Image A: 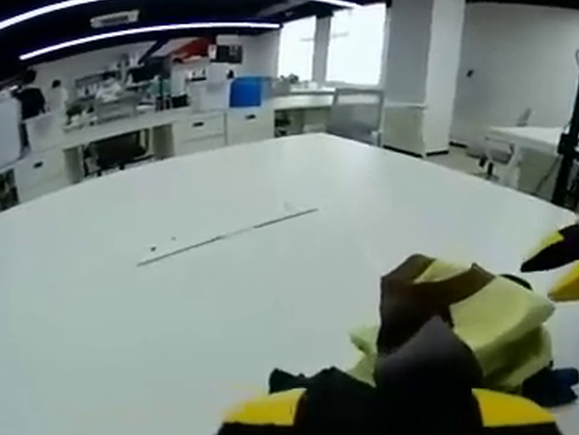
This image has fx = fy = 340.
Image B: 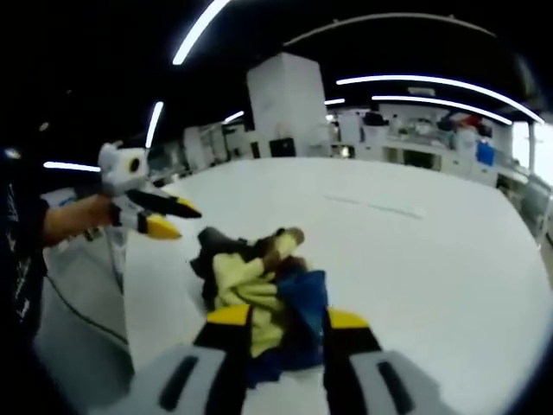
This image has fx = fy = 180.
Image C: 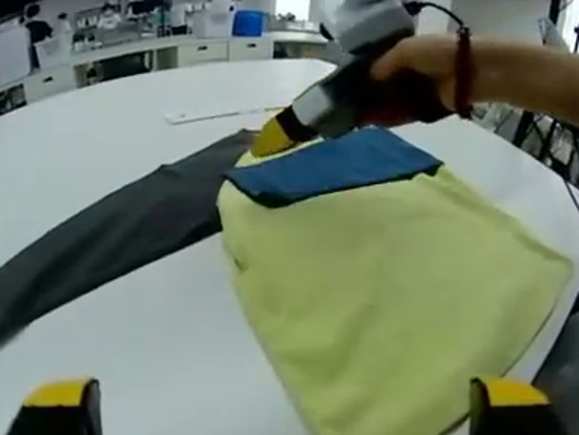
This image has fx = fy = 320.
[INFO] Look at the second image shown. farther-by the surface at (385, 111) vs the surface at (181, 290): 430cm
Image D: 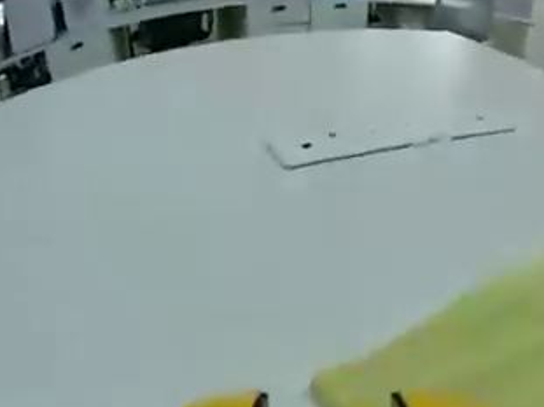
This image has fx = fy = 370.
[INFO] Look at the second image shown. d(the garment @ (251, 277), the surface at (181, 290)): 18cm
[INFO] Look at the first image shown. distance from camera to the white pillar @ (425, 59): 385cm
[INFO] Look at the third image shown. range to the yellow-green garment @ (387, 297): 23cm
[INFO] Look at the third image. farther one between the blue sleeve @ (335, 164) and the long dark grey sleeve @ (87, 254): the blue sleeve
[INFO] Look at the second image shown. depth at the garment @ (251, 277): 15cm
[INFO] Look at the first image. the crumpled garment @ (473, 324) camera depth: 18cm
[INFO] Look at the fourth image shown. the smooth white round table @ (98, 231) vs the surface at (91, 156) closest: the smooth white round table @ (98, 231)
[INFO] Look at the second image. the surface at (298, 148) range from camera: 277cm
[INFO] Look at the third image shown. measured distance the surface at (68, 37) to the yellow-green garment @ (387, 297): 260cm
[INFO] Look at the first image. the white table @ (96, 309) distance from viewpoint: 34cm
